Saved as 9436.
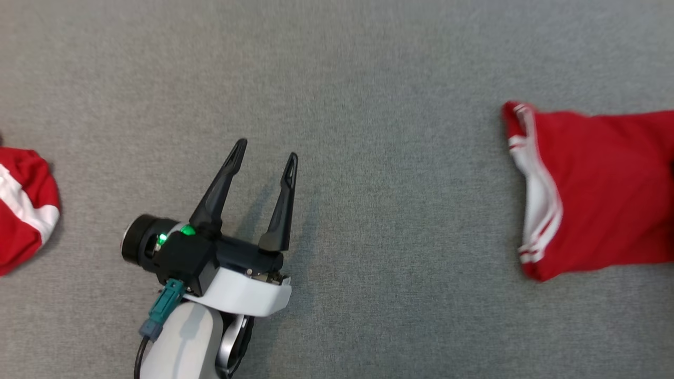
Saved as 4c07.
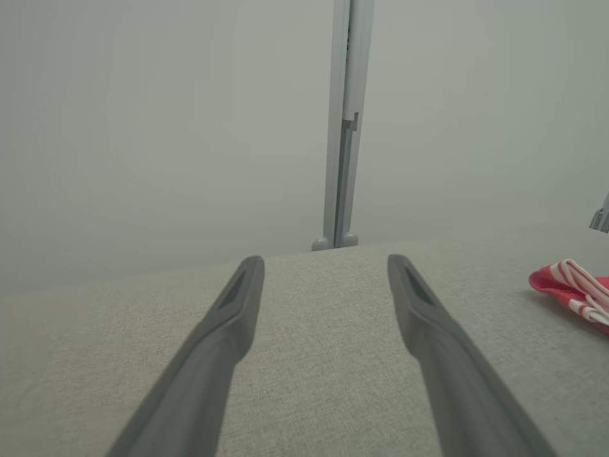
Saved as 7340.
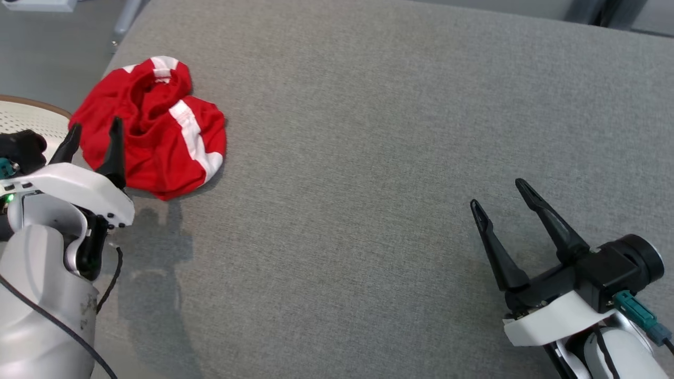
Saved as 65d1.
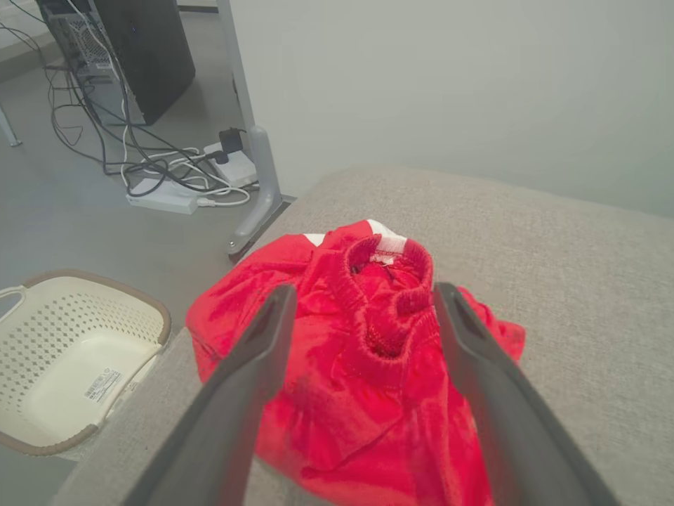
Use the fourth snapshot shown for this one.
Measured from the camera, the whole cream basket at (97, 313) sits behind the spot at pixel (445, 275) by 404 mm.
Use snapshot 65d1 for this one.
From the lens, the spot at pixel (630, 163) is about 487 mm away.
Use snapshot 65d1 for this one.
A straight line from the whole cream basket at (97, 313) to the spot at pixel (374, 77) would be 634 mm long.
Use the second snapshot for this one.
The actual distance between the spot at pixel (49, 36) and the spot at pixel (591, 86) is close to 1118 mm.
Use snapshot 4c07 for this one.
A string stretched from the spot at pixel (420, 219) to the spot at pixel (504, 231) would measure 303 mm.
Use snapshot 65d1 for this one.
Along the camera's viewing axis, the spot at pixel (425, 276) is 206 mm out.
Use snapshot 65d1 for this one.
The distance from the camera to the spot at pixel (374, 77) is 556 mm.
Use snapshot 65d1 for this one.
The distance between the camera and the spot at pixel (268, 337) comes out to 85 mm.
